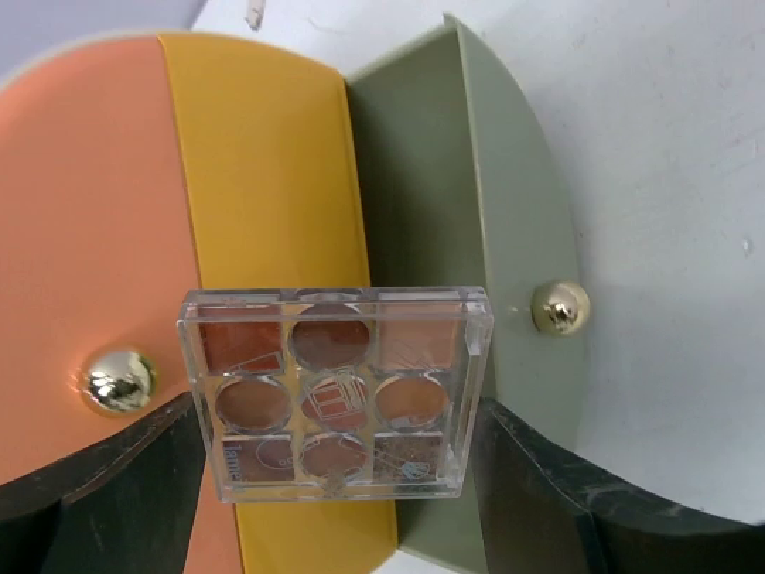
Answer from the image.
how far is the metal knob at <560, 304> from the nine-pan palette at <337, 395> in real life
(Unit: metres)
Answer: 0.118 m
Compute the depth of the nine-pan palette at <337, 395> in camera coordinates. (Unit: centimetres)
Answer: Somewhere near 13.6 cm.
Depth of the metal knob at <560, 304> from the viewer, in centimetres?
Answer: About 21.5 cm.
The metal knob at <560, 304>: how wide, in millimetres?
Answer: Approximately 23 mm.
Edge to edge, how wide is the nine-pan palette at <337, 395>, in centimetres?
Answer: About 6.9 cm across.
